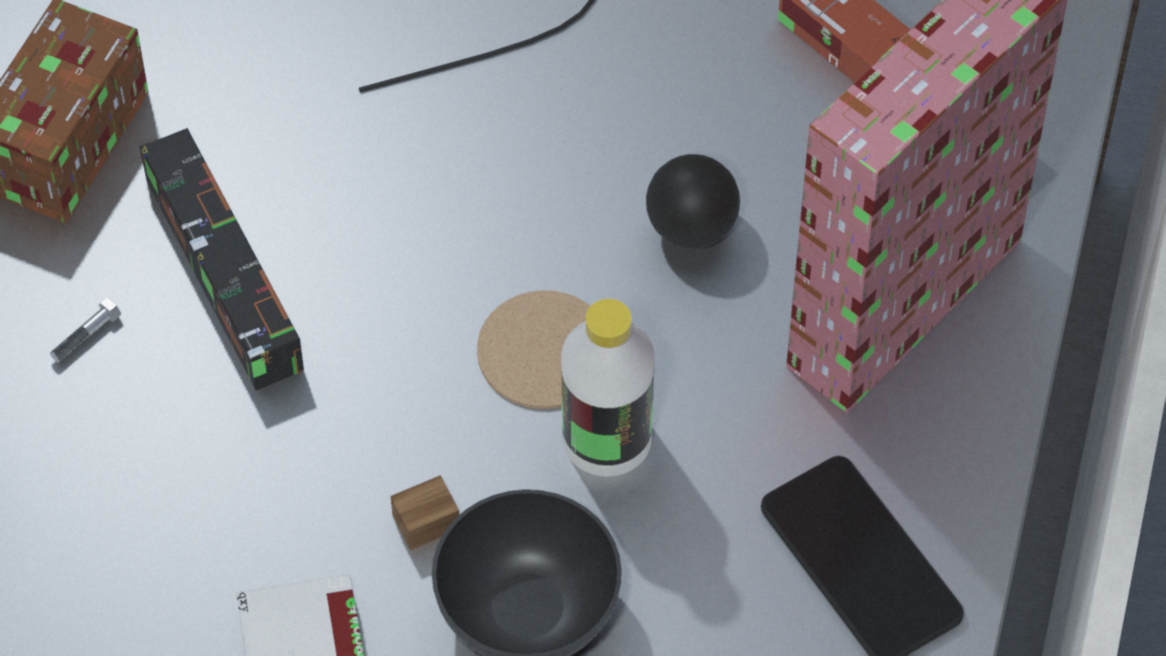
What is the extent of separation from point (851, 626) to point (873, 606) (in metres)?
0.021

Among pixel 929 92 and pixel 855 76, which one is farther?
pixel 855 76

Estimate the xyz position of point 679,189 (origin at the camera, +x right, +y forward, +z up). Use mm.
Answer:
(67, 2481, 96)

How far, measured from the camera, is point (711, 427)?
2.454 metres

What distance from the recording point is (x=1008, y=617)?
3344 mm

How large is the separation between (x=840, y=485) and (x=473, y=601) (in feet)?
0.864

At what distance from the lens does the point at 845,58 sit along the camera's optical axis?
259.5 centimetres

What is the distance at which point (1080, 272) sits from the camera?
11.629 feet

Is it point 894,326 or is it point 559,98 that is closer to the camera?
point 894,326

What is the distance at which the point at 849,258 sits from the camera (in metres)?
2.308

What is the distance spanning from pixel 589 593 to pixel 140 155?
0.485 metres

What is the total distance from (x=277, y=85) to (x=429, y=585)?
428 millimetres

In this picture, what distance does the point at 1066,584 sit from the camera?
292.8cm

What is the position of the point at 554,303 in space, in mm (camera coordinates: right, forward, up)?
(-20, 2502, 17)

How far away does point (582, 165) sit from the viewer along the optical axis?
256.9 cm

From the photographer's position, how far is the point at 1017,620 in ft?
10.966
